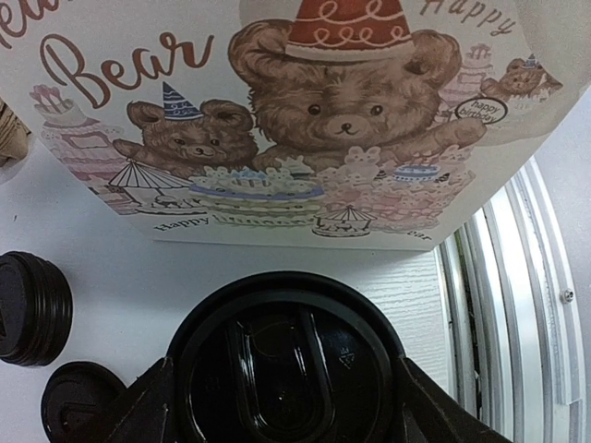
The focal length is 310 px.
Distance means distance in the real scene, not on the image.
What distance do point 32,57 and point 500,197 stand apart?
0.287 meters

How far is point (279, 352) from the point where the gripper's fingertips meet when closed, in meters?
0.010

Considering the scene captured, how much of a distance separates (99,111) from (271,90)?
6.0 cm

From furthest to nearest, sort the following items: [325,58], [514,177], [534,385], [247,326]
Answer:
[514,177]
[534,385]
[247,326]
[325,58]

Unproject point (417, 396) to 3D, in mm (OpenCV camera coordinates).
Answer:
(36, 49, 71)

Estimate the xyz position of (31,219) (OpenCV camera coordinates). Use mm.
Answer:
(-246, 3, 234)

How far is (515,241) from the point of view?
196 millimetres

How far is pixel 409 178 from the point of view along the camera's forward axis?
0.403 ft

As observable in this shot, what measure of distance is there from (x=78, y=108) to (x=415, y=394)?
13.9cm

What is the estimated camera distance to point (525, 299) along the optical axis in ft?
0.587

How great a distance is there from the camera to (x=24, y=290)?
0.165 metres

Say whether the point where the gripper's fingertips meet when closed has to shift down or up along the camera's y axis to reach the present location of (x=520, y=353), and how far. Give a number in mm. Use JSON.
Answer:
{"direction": "down", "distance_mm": 44}

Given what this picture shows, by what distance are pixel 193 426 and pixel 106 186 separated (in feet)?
0.396

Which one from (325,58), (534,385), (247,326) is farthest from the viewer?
(534,385)

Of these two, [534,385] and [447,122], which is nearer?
[447,122]

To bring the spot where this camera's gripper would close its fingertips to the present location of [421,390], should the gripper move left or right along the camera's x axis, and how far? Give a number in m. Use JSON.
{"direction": "right", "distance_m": 0.037}

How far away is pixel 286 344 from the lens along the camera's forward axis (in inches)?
3.73

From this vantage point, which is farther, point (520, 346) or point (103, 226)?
point (103, 226)

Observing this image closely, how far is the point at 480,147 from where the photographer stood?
0.098 m

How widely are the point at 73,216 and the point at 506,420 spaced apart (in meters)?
0.379

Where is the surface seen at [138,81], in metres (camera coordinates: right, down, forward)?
(-0.042, -0.038, 0.078)

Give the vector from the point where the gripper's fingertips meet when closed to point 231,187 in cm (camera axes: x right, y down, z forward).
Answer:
(-2.4, -6.5, 4.5)

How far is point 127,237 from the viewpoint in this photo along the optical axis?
223 mm

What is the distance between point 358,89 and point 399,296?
15.8cm

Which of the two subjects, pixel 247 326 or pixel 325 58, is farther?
pixel 247 326

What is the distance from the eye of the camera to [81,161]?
0.394 ft

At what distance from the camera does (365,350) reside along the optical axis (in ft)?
0.299
